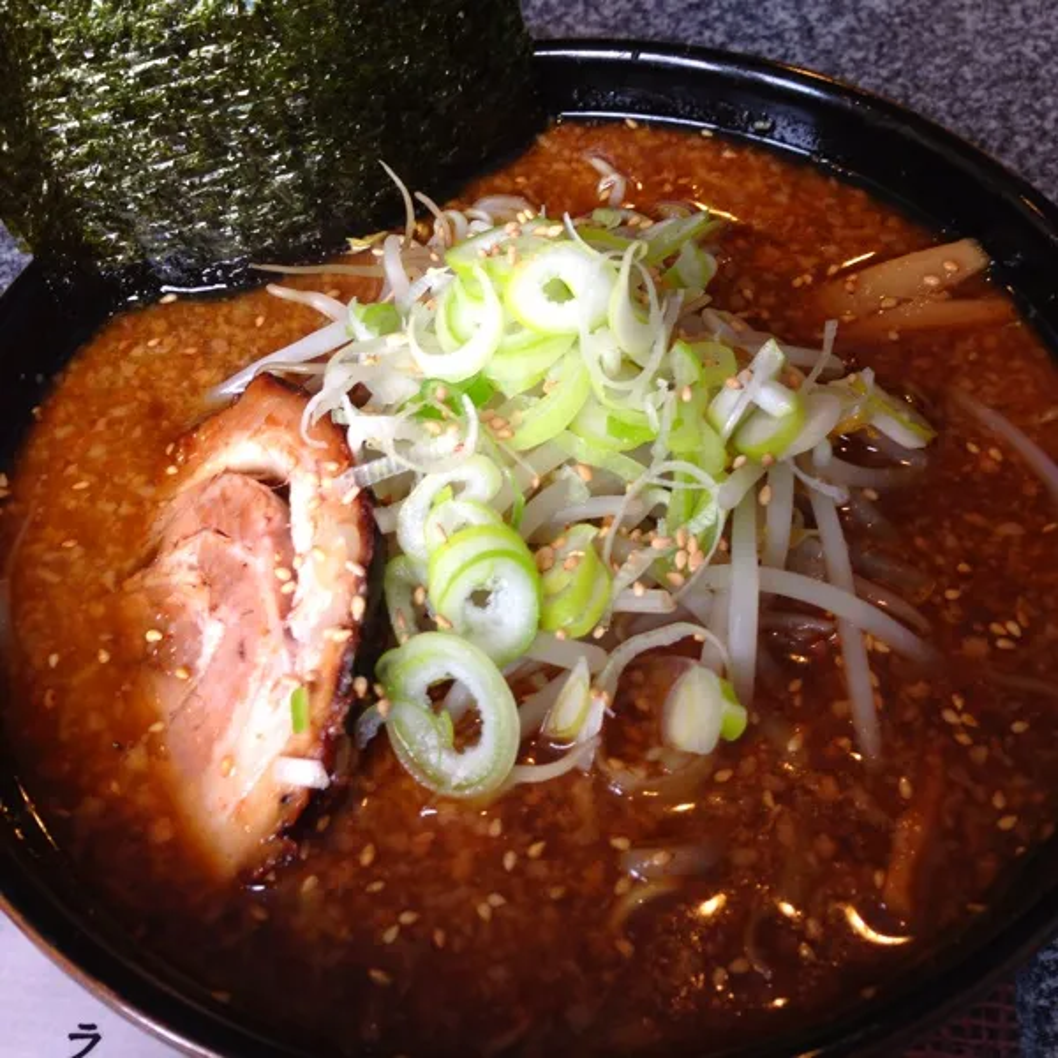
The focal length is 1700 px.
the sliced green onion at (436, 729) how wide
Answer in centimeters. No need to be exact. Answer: Around 2 cm across.
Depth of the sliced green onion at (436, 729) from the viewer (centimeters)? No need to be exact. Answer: 26 cm, roughly.
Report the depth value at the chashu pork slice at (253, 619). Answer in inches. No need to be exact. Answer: That's 10 in.
